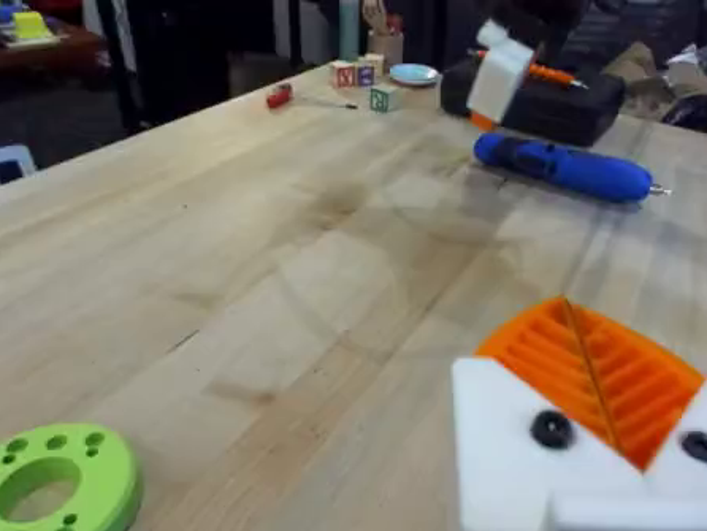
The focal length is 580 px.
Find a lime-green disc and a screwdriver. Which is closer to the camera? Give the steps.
Lime-green disc: at (76, 454), depth: about 30.9 cm
Screwdriver: at (612, 179), depth: about 63.0 cm
Depths: 30.9 < 63.0
Closer to the camera: lime-green disc
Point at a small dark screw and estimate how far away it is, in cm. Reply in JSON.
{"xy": [549, 428], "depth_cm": 11.2}
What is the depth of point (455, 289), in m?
0.49
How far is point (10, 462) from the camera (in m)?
0.31
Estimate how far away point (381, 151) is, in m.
0.72
